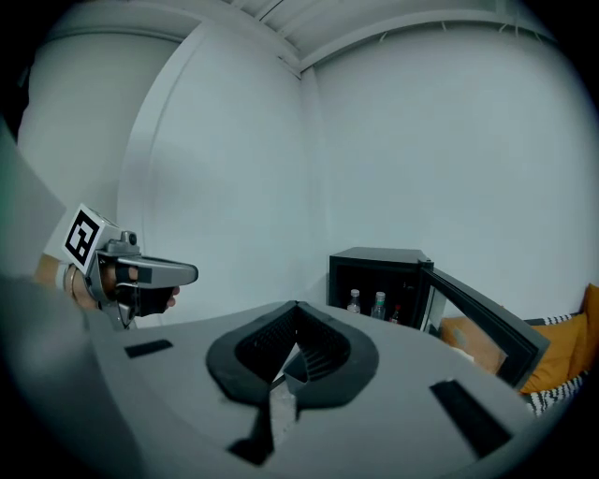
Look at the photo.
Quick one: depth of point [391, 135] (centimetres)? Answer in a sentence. Point [391, 135] appears at a camera distance of 64.6cm.
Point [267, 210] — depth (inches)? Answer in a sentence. From the viewpoint of this photo, point [267, 210] is 30.1in away.
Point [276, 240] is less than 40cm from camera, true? no
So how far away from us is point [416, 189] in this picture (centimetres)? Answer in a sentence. Point [416, 189] lies at roughly 60.8cm from the camera.
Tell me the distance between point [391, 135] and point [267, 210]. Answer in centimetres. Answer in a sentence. The segment joining point [391, 135] and point [267, 210] has a length of 86.6cm.
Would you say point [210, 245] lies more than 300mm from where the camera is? yes
